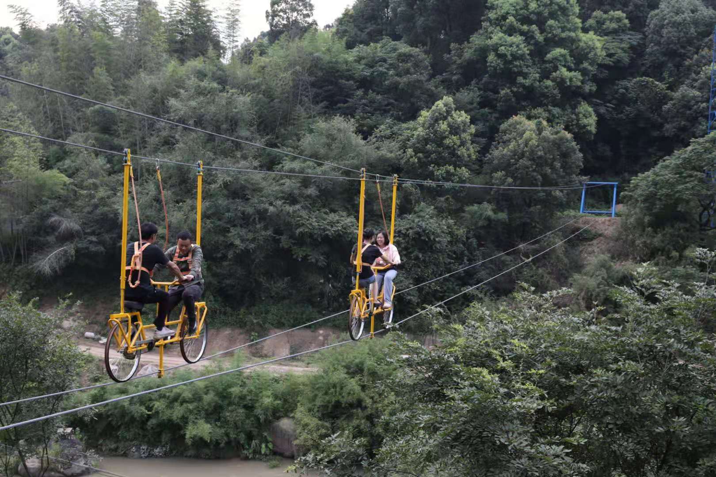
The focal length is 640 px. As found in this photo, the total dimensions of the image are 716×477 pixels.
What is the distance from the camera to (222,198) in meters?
21.8

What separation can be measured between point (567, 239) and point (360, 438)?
15.0m

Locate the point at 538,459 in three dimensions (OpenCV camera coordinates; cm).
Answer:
(199, 243, 705)

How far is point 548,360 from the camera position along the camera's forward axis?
27.6 feet

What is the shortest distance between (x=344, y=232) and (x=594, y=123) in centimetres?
1157

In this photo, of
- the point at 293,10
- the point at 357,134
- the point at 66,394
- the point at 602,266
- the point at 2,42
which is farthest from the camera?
the point at 2,42

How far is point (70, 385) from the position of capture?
547 inches

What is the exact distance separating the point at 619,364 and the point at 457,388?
7.15ft

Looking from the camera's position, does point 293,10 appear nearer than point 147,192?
No

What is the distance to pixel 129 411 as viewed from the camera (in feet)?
55.9

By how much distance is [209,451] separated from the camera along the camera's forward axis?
55.6 ft

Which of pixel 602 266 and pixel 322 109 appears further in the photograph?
pixel 322 109

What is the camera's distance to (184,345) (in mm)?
7672

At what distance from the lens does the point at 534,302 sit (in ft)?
37.3

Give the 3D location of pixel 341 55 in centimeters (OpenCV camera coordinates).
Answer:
(-68, -770, 2697)

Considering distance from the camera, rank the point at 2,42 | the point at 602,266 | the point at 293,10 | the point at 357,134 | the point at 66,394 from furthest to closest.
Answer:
the point at 2,42, the point at 293,10, the point at 357,134, the point at 602,266, the point at 66,394

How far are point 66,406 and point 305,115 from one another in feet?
47.5

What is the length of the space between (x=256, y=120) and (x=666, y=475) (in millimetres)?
20411

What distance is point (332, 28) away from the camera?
33281 mm

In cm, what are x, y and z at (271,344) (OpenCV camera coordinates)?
(-282, 345, 2086)

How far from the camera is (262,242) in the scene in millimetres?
21500

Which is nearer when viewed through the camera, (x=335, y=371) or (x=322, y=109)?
(x=335, y=371)

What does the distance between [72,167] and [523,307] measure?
61.3ft
